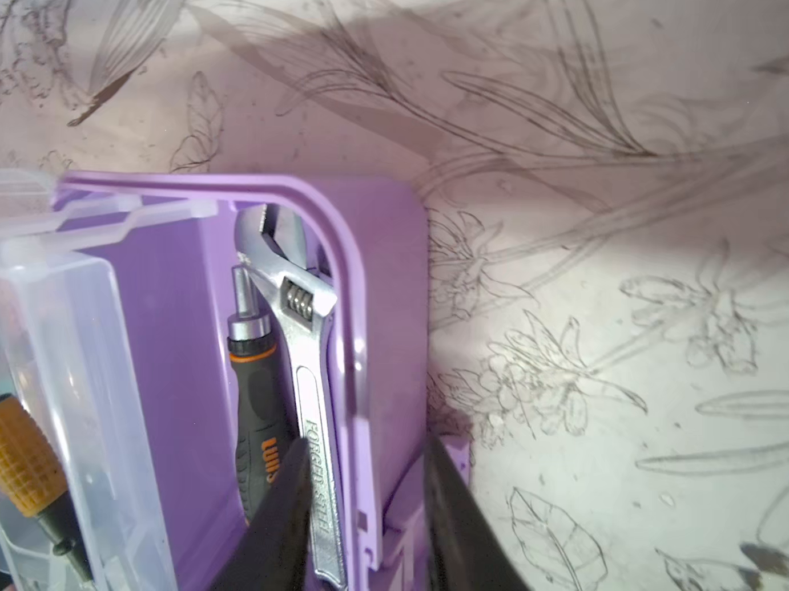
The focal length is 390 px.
<question>how far forward must the claw go to be level with the wrench at (x=313, y=334)
A: 0.106m B: 0.049m</question>
<answer>B</answer>
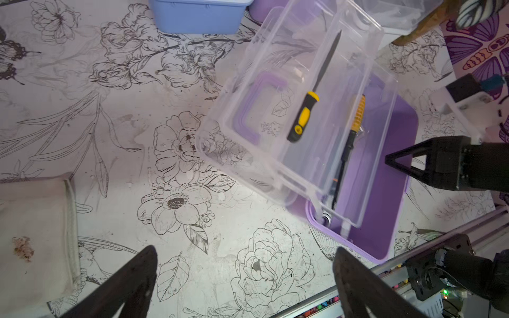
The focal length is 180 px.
<question>how far forward must the claw go to be level with the white cloth at (x=36, y=228)
A: 0.055m B: 0.085m</question>
<answer>B</answer>
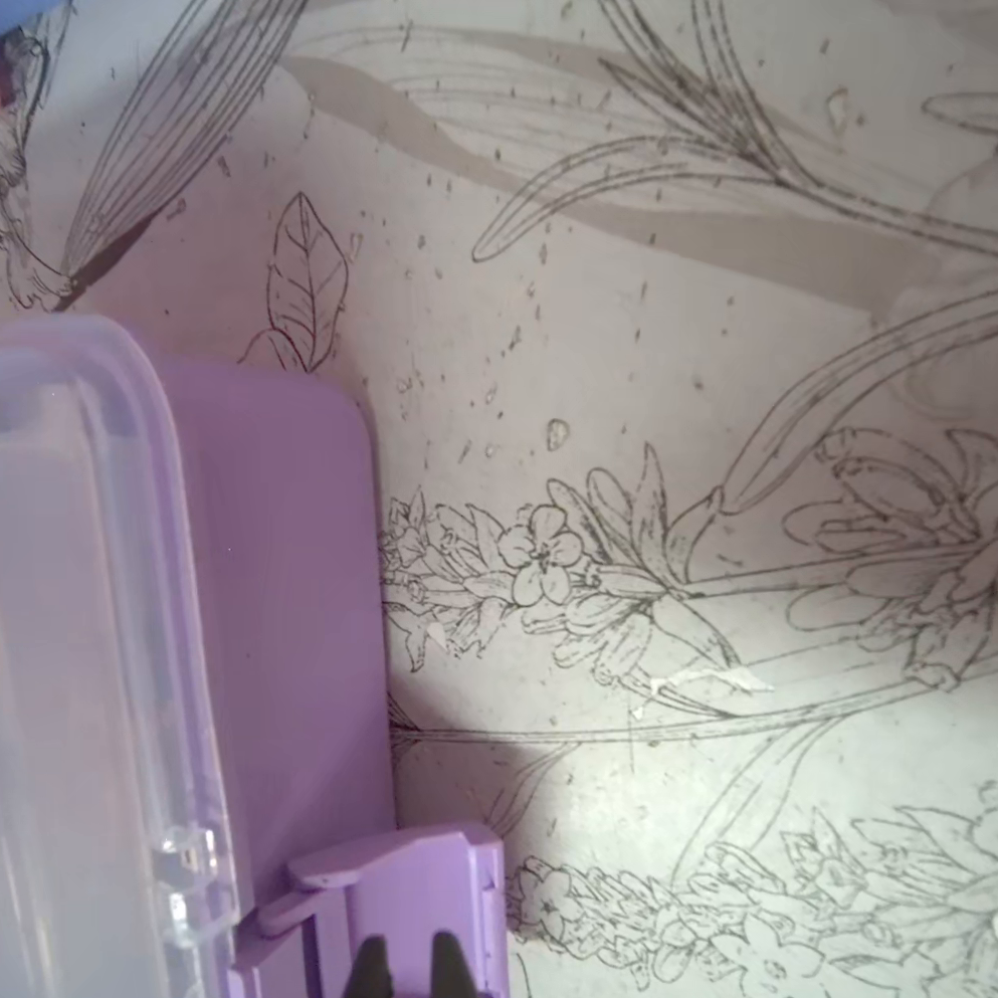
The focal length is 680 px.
<question>how far forward must the claw go to be level with the lilac latch at (x=396, y=897)
A: 0.015m B: 0.043m C: 0.009m D: 0.026m</question>
<answer>B</answer>
